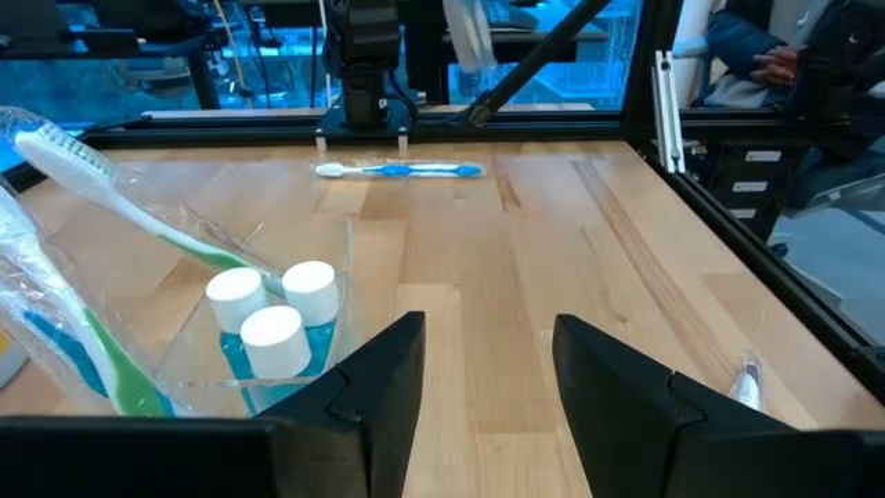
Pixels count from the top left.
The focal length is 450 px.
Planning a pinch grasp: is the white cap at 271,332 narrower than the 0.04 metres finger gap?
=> Yes
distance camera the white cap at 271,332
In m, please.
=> 0.167 metres
